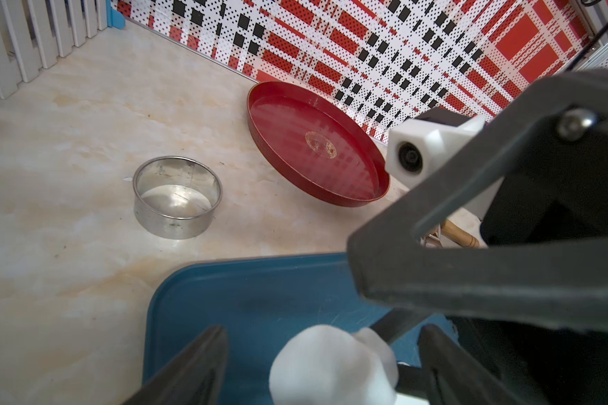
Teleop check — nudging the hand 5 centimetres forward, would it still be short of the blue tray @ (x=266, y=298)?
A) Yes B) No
A
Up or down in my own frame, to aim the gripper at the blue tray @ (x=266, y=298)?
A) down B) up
A
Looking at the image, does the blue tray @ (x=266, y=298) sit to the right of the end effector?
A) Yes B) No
B
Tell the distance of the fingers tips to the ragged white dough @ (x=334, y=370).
1.2 centimetres
